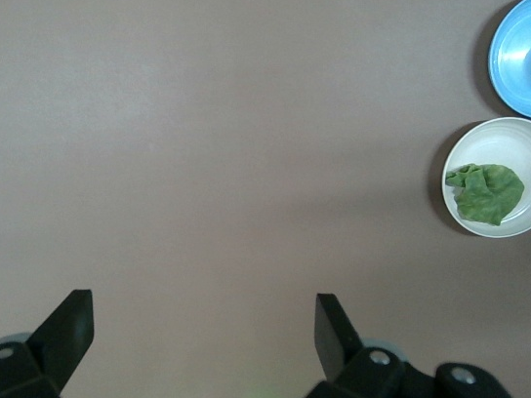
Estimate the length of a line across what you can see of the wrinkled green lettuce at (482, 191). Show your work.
Actual size ≈ 9.3 cm
Edges: (476, 220), (488, 165)
Apparent size = sqrt((488 - 476)^2 + (220 - 165)^2) = 56 px
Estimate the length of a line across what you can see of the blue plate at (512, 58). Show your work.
Actual size ≈ 15.2 cm
Edges: (513, 9), (513, 108)
Apparent size = 108 - 9 = 99 px
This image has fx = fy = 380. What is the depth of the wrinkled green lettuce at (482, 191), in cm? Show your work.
Distance from the camera = focal length * actual size / apparent size = 380 * 9.3 / 56 = 63.1 cm
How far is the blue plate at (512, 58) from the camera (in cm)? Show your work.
Distance from the camera = focal length * actual size / apparent size = 380 * 15.2 / 99 = 58.3 cm
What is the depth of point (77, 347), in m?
0.136
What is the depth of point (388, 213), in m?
0.643
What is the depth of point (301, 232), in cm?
65.0
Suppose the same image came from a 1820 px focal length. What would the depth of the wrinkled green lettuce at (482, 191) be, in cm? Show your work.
Distance from the camera = focal length * actual size / apparent size = 1820 * 9.3 / 56 = 302.2 cm
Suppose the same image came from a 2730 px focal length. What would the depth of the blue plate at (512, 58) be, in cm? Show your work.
Distance from the camera = focal length * actual size / apparent size = 2730 * 15.2 / 99 = 419.2 cm
